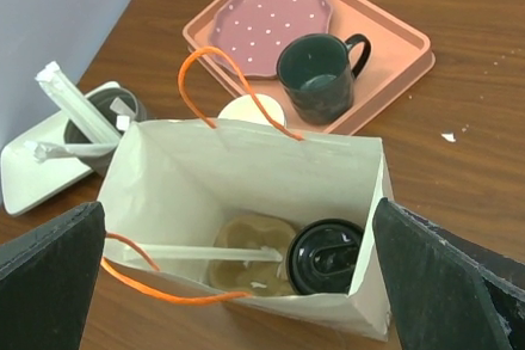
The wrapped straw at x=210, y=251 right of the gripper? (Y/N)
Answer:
N
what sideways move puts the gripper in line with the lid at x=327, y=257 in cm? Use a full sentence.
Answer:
Measured sideways from the fingers, the position of the lid at x=327, y=257 is 8.1 cm right.
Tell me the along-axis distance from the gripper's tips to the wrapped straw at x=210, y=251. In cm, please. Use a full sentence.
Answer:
The wrapped straw at x=210, y=251 lies ahead of the gripper tips, along the gripper axis, by 15.9 cm.
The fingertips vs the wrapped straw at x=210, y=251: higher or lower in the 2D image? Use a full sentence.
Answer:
The fingertips are higher in the 2D image.
